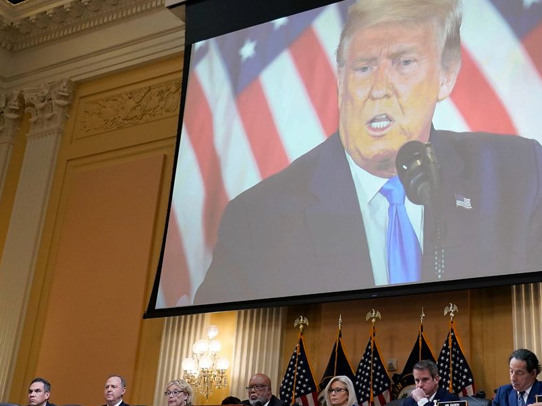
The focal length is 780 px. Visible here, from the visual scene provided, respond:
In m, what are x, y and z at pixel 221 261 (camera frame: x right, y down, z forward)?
(-0.46, 0.54, 7.35)

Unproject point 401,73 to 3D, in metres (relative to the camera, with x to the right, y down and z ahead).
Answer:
(1.15, -1.14, 6.86)

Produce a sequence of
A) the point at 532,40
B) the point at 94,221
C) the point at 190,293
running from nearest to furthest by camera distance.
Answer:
1. the point at 532,40
2. the point at 190,293
3. the point at 94,221

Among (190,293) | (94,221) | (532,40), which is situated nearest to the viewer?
(532,40)

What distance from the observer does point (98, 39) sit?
1018 centimetres

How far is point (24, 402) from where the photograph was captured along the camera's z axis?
28.6 ft

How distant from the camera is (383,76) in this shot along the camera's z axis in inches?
273

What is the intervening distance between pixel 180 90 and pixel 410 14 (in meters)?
3.28

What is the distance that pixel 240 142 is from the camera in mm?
7752

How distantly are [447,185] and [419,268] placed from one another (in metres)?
0.71

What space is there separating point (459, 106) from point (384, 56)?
0.94m

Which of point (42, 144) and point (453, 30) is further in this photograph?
point (42, 144)

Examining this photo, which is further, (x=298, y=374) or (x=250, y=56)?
(x=250, y=56)

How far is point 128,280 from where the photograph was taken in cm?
855

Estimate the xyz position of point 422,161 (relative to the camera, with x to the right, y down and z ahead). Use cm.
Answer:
(126, -35, 647)

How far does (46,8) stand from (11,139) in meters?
1.77

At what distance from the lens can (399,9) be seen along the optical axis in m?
7.07

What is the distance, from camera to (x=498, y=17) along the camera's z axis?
6.51 metres

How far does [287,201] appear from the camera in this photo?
7149mm

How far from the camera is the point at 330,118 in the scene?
7209 millimetres

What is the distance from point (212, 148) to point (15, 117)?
384 centimetres

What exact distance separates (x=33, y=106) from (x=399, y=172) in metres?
5.88
